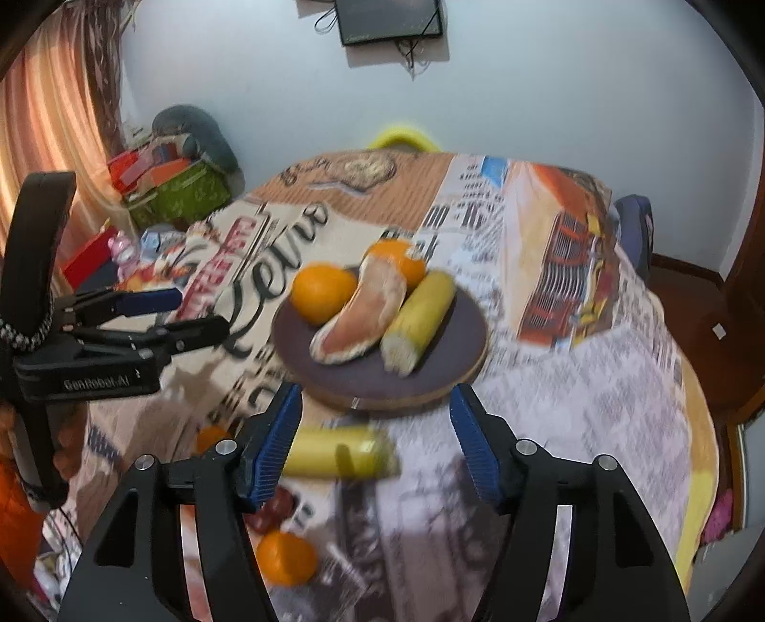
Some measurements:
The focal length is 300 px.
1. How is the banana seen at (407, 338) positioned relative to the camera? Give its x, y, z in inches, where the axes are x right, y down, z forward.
[1.0, 0.6, 8.5]
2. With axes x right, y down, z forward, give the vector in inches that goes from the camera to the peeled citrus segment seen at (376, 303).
[0.1, -0.4, 9.6]
